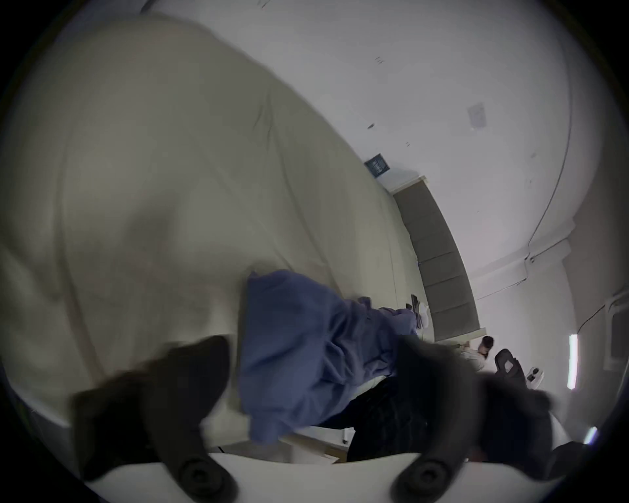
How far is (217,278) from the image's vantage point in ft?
0.494

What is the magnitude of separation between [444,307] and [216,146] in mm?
1172

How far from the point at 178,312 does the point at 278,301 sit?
0.083 metres

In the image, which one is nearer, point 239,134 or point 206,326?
point 206,326

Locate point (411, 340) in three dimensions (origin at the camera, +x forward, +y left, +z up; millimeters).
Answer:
(82, -51, -46)

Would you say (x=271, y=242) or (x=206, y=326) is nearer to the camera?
(x=206, y=326)

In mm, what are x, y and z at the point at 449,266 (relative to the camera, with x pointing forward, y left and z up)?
(922, -801, -82)

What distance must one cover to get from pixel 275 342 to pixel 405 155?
144.7cm

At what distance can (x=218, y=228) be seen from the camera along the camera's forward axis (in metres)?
0.169

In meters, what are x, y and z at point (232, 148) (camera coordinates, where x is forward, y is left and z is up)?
(0.213, 0.113, 0.142)

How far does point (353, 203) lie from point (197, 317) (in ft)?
1.663

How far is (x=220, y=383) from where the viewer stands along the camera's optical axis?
6.8 cm

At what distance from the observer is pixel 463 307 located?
31.09 inches

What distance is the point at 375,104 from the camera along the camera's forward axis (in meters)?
0.824

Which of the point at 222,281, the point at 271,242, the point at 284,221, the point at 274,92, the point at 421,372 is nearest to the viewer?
the point at 421,372

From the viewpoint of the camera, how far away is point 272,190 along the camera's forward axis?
255mm

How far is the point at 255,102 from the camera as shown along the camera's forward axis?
11.57 inches

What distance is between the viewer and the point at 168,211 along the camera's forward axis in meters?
0.128

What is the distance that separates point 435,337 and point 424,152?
1.249m

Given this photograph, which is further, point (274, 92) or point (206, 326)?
point (274, 92)

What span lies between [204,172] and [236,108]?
0.177m

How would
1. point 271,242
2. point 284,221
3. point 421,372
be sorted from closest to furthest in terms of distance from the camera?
point 421,372 < point 271,242 < point 284,221

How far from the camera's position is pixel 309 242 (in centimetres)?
29.0
